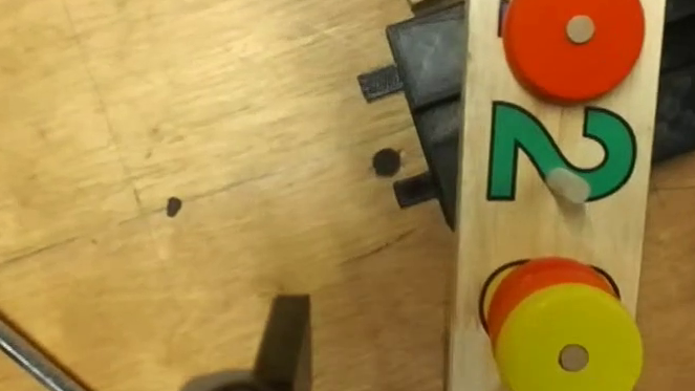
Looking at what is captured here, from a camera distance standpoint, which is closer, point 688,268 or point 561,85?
point 561,85

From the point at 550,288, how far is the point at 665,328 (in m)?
0.075

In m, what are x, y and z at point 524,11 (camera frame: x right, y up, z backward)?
(0.046, 0.048, -0.200)

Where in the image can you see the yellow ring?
[539, 370]

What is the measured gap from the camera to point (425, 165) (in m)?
0.245

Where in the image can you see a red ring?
[544,55]

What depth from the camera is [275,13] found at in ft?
0.796

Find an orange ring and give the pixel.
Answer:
[539, 279]

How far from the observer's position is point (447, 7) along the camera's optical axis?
0.744ft

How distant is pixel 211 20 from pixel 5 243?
0.099 metres

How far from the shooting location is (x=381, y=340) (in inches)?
9.87

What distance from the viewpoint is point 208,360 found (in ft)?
0.833

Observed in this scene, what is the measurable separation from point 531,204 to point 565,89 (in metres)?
0.034

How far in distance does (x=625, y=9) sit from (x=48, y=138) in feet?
0.581

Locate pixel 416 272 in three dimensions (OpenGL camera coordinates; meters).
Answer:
(0.023, -0.025, -0.248)

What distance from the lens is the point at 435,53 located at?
0.742ft

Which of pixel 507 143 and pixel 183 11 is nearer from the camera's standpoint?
pixel 507 143

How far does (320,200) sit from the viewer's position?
24.7 cm

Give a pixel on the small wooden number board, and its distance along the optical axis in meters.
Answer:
[603,234], 0.217 meters

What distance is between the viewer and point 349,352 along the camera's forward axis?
25.2 centimetres
